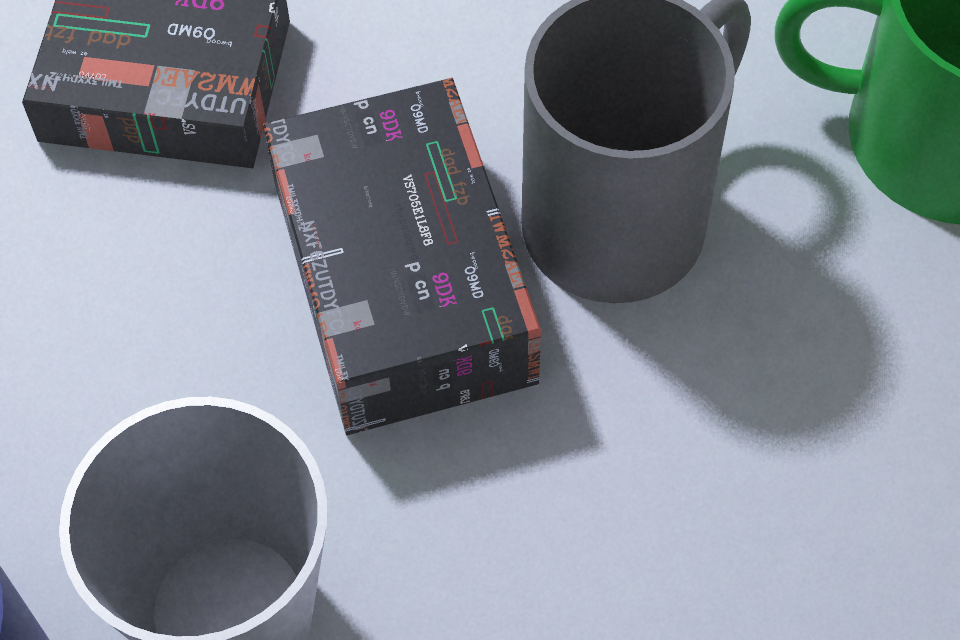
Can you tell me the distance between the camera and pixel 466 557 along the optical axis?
0.662m

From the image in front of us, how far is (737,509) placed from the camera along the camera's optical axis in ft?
2.198

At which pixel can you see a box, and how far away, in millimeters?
[403,256], 670 millimeters

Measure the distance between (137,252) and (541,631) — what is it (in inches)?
8.65

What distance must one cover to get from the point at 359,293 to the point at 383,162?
5.6 centimetres

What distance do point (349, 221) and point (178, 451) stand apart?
0.378ft

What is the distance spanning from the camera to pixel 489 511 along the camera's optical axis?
671 millimetres

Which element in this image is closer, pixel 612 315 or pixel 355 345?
pixel 355 345

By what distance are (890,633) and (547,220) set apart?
0.629 feet

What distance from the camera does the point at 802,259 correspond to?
2.360ft

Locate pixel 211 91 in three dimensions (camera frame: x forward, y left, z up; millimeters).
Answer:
(724, 105, 90)

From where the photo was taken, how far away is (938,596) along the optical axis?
0.654 m

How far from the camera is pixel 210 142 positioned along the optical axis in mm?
728

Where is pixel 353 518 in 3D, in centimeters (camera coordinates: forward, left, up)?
(67.0, 4.6, -7.2)

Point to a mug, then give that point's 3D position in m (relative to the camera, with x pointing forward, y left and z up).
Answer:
[627, 103], at (0.713, -0.057, 0.084)

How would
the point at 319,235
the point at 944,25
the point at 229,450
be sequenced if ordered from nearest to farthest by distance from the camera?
the point at 229,450 < the point at 319,235 < the point at 944,25

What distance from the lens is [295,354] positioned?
2.302 ft

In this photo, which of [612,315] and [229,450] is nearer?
[229,450]

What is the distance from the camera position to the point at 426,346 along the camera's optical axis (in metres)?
0.653
